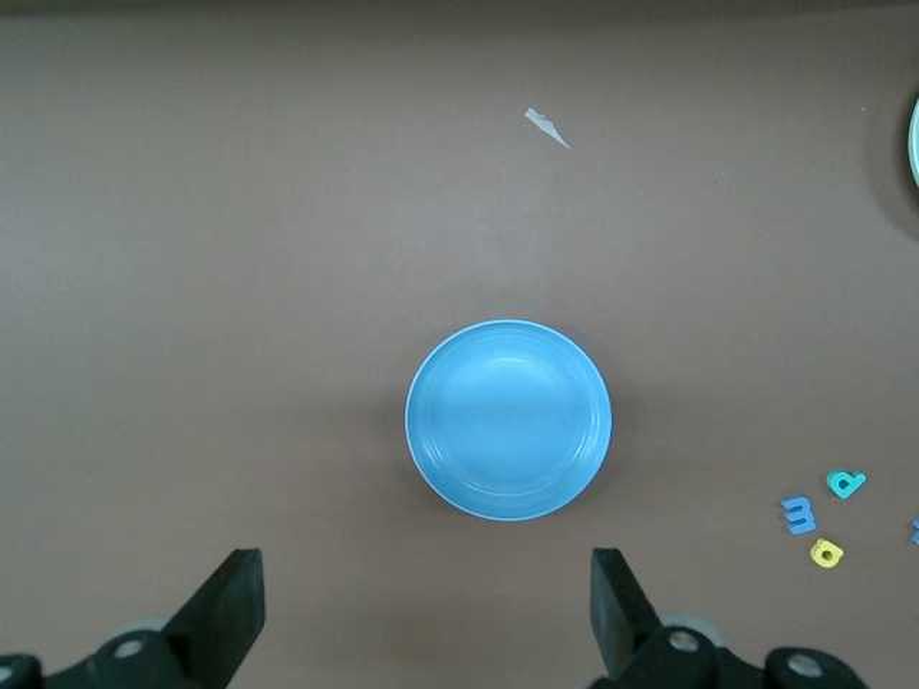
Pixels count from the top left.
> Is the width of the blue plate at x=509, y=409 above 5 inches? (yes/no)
Yes.
